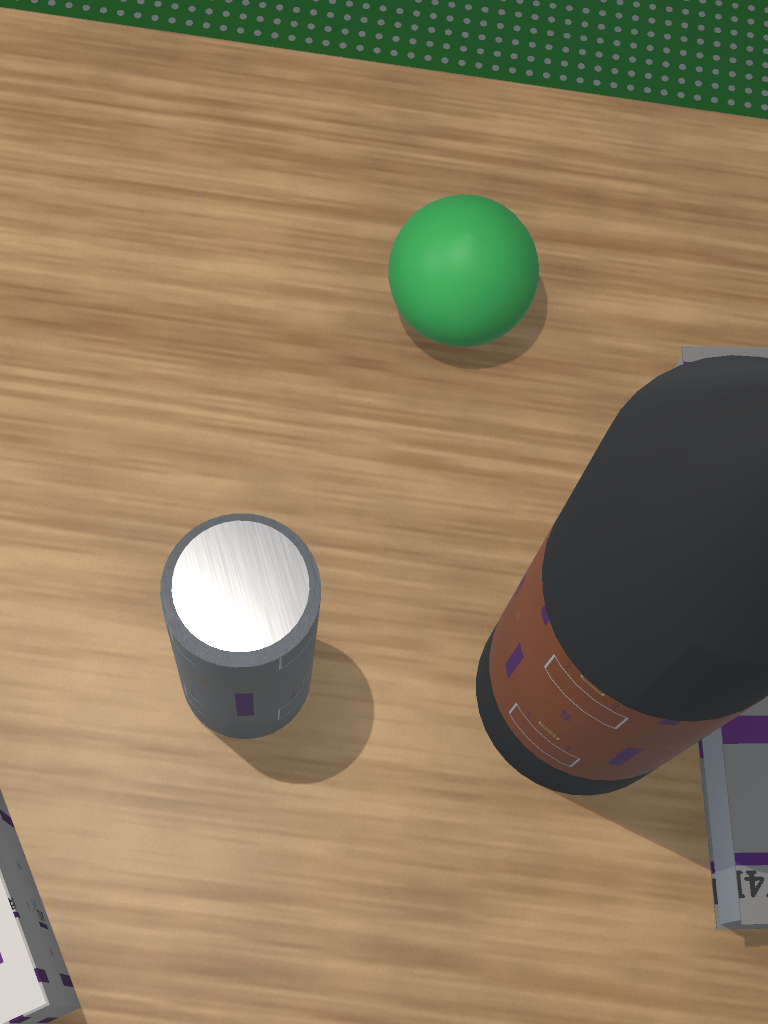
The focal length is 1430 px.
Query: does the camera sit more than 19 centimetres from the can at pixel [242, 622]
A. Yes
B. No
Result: A
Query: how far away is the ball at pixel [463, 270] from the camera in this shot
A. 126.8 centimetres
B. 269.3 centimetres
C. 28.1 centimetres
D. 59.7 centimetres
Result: D
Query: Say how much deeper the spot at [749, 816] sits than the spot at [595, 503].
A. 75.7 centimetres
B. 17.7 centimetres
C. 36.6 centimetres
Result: B
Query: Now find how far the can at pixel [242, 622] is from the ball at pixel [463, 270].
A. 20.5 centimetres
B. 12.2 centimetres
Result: A
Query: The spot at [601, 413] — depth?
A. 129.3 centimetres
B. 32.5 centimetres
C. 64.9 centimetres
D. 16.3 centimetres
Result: C
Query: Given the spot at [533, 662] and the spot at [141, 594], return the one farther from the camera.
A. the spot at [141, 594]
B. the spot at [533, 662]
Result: A
